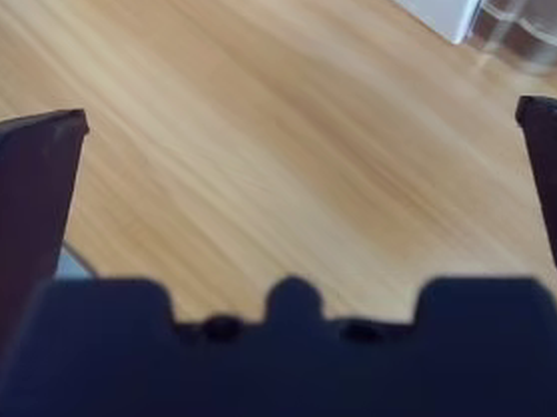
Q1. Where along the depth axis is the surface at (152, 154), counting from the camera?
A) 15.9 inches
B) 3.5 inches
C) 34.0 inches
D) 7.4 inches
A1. A

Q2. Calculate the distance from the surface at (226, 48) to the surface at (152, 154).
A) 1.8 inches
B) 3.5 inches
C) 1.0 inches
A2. B

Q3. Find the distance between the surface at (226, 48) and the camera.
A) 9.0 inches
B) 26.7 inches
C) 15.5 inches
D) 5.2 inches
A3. C

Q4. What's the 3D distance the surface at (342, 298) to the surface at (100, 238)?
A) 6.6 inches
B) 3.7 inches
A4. A

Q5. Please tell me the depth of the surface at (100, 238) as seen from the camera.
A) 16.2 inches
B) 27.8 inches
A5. A

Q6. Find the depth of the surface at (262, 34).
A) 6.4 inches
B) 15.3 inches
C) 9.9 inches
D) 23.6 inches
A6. B

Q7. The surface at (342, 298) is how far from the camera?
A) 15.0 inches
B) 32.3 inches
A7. A

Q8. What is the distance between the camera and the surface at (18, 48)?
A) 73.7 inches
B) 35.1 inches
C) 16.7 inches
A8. C

